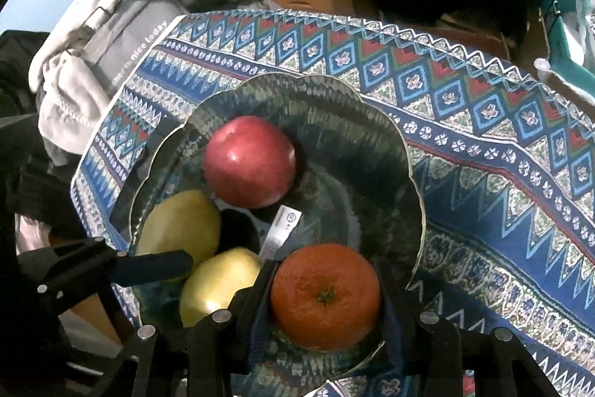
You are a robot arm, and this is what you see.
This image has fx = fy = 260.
Input: In a depth map coloured red for near and blue for far, would the red apple be redder than the small orange near x=325, y=290?
Output: no
Input: With only the camera's flash lighting them and equally reflective surfaces, which should I tell someone will look brighter, the red apple or the small orange near x=325, y=290?
Output: the small orange
